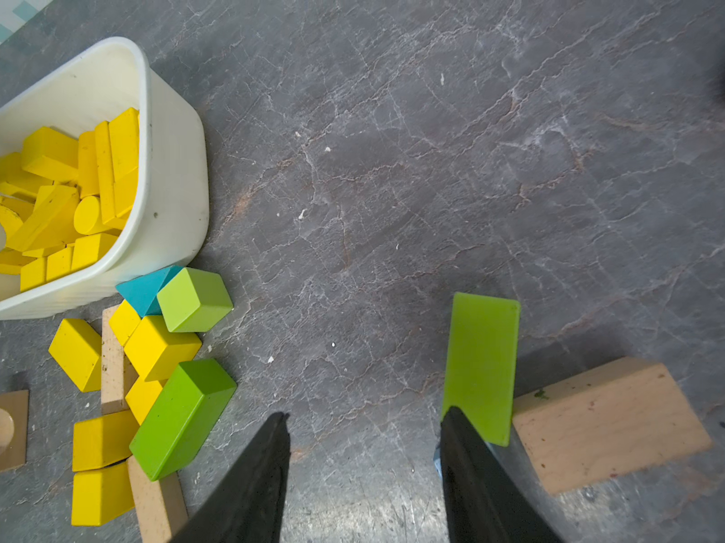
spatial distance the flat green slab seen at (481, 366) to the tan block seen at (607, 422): 2 inches
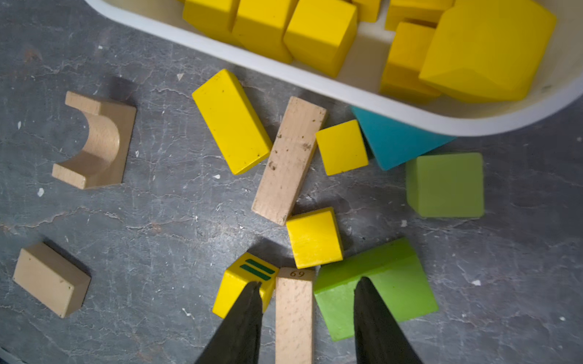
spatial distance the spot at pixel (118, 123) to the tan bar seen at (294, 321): 7 inches
